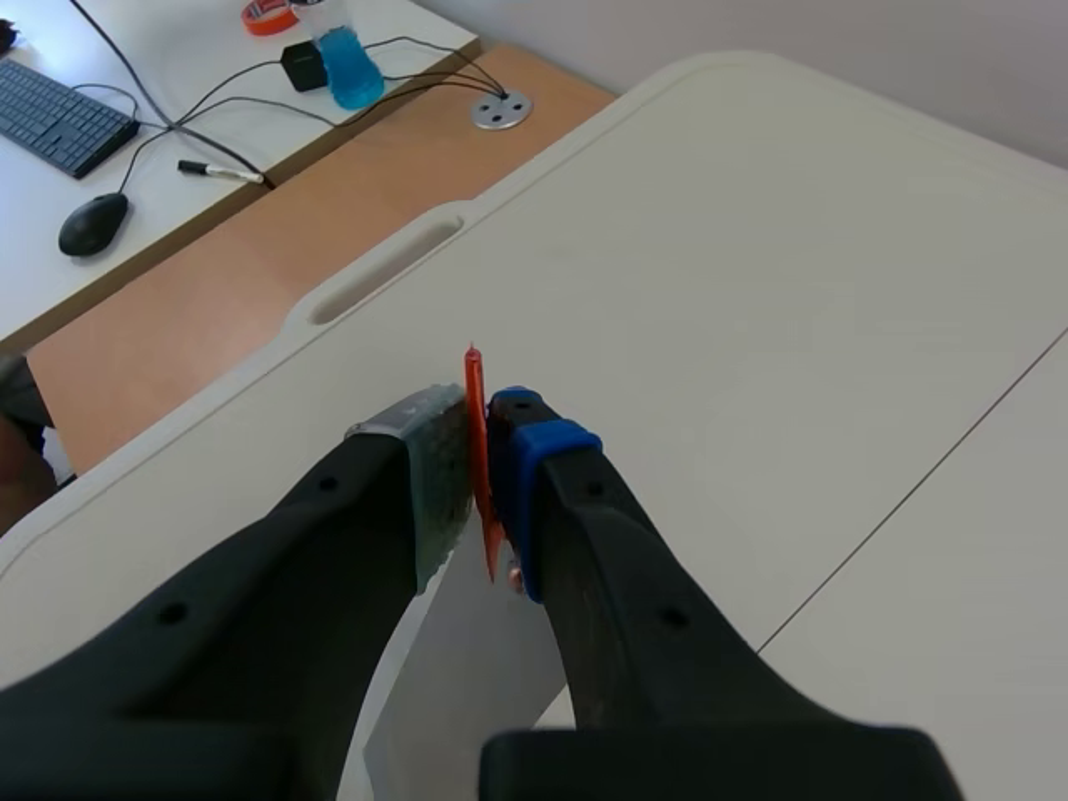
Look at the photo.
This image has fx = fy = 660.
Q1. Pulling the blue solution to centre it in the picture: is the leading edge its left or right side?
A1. Right.

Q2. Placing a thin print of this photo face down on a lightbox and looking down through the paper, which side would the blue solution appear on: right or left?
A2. Right.

